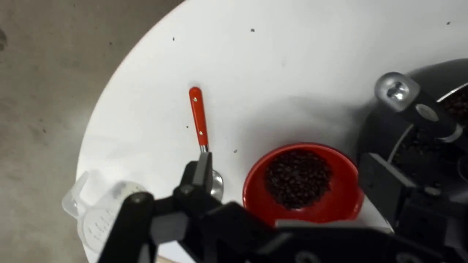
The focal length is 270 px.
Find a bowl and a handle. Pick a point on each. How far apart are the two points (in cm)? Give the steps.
Bowl: pixel (338, 205), depth ~ 37.4 cm
Handle: pixel (195, 91), depth ~ 37.2 cm
Offset in the image plane ~ 25.4 cm
Depth offset = 37.4 - 37.2 = 0.2 cm
Straight-line distance = sqrt(offset in the image plane**2 + depth offset**2) = sqrt(25.4**2 + 0.2**2) = 25.4 cm
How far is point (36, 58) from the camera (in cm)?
112.9
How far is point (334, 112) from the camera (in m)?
0.376
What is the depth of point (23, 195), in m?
1.377
